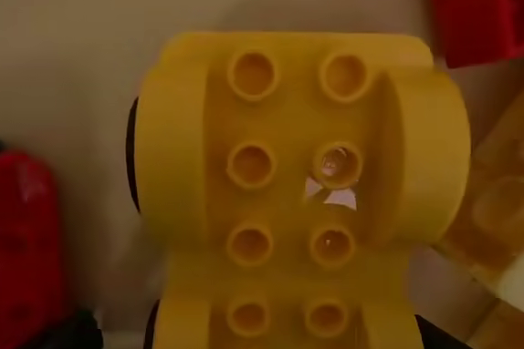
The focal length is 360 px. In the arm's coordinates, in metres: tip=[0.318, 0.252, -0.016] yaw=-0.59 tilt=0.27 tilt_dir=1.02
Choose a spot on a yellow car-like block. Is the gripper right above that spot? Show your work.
Yellow car-like block: at (291, 207)
Going straight down, the gripper lands at: (241, 330)
Gap right in the picture ≈ 0.010 m
Gap up in the picture ≈ 0.037 m
Picture right, in the arm's axes = (cos(yaw), sin(yaw)) = (cos(-0.59), sin(-0.59)) = (0.831, -0.556)
Picture up, in the arm's axes = (-sin(yaw), cos(yaw)) = (0.556, 0.831)
Move = gap right × picture right + gap up × picture up = 0.010 × (0.831, -0.556) + 0.037 × (0.556, 0.831) = (0.029, 0.025) m
New position = tip + move = (0.318, 0.252) + (0.029, 0.025) = (0.347, 0.277) m
Distance to move = √(0.029² + 0.025²) = 0.038 m
Lined up (within 0.02 m)? 0.038 ≥ 0.02, so no
